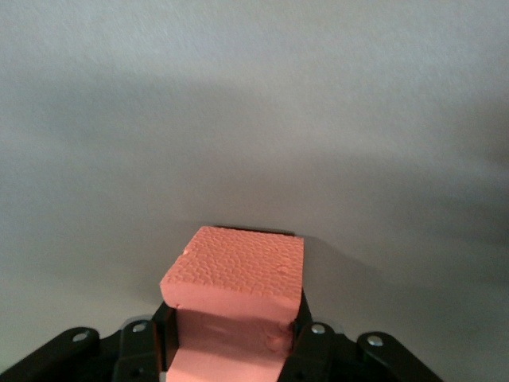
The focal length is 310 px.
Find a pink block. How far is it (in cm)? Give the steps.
Location: (234, 284)
Edges: (167, 304), (299, 304)
Size in pixels = 299 - 167 = 132 px
Actual size ~ 5.6 cm
Distance from the camera = focal length * actual size / size in pixels = 310 * 5.6 / 132 = 13.2 cm
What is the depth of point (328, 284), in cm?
19.1
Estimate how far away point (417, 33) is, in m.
0.147
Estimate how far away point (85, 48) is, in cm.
16.7
